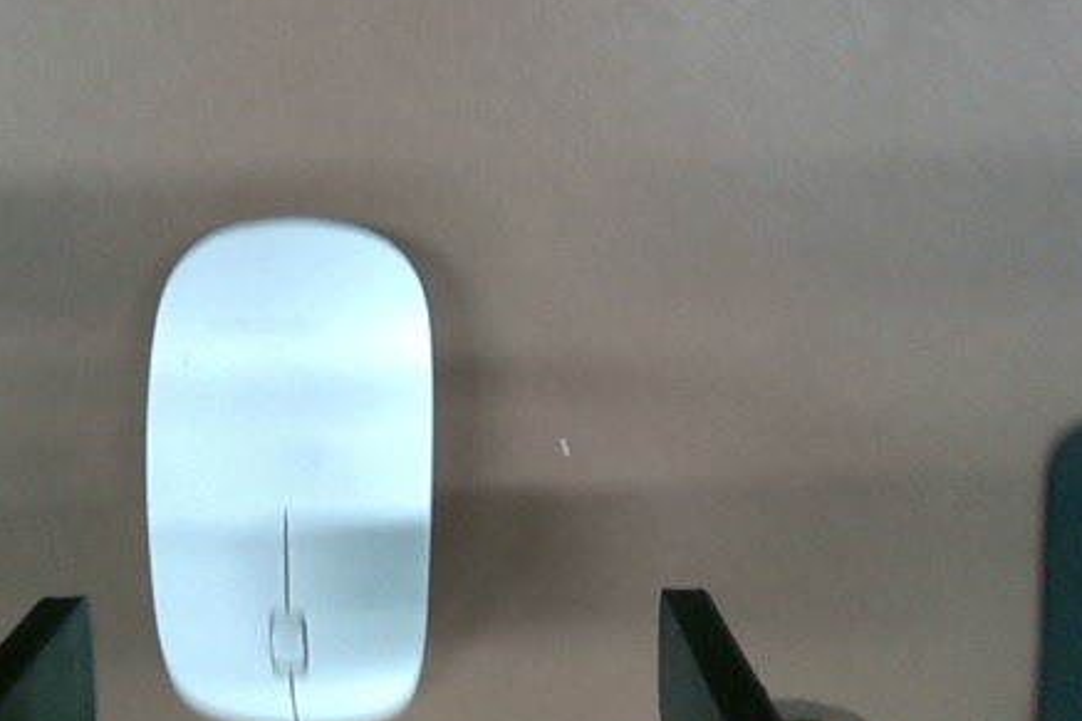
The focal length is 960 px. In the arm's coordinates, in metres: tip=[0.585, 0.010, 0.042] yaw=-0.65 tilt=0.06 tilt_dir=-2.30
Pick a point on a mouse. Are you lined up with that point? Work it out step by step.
Mouse: at (288, 476)
Spot straight below the gripper: (391, 531)
Gap right in the picture ≈ -0.020 m
Gap up in the picture ≈ 0.012 m
Picture right, in the arm's axes = (cos(yaw), sin(yaw)) = (cos(-0.65), sin(-0.65)) = (0.796, -0.605)
Picture up, in the arm's axes = (-sin(yaw), cos(yaw)) = (0.605, 0.796)
Move = gap right · picture right + gap up · picture up = -0.020 · (0.796, -0.605) + 0.012 · (0.605, 0.796) = (-0.009, 0.022) m
Goal = tip + move = (0.585, 0.010) + (-0.009, 0.022) = (0.576, 0.032) m
Length of the move = √((-0.009)² + 0.022²) = 0.024 m
Lined up (within 0.02 m)? 0.024 ≥ 0.02, so no
